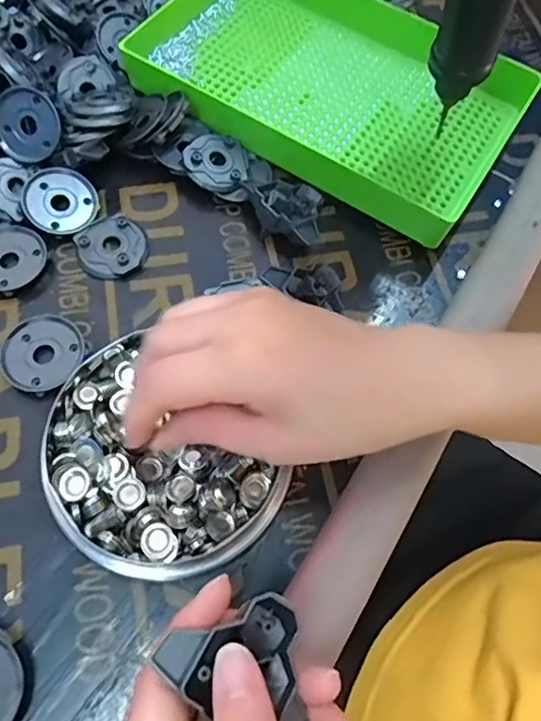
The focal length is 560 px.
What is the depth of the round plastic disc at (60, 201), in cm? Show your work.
Opposite edges: (21, 201), (99, 201)
Actual size ≈ 4.7 cm
Apparent size = 99 - 21 = 78 px
Distance from the camera = focal length · actual size / apparent size = 560 · 4.7 / 78 = 33.7 cm
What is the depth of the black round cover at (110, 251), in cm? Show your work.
Opposite edges: (75, 245), (149, 245)
Actual size ≈ 4.4 cm
Apparent size = 149 - 75 = 74 px
Distance from the camera = focal length · actual size / apparent size = 560 · 4.4 / 74 = 33.3 cm
